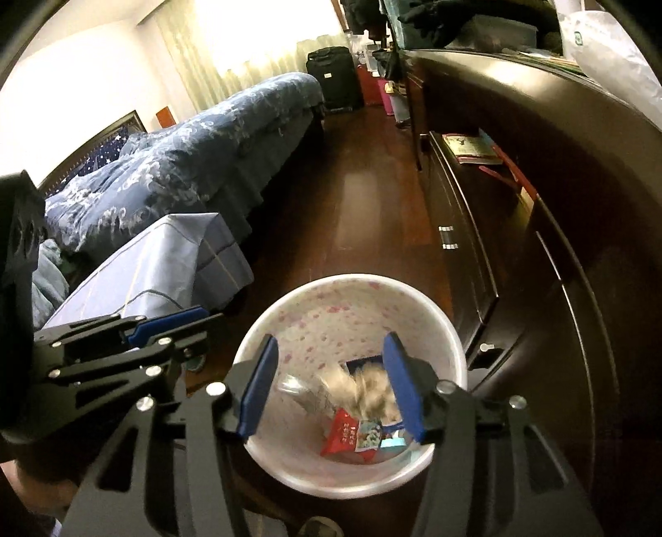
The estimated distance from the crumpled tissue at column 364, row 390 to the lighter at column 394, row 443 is 0.093 m.
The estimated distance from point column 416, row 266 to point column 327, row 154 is 1.126 m.
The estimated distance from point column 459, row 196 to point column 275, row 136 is 0.956 m.
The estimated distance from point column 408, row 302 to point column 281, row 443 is 0.200 m.
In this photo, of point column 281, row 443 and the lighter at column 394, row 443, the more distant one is the lighter at column 394, row 443.
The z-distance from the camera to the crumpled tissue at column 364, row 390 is 0.335 m.
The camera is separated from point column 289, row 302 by 0.271 m.
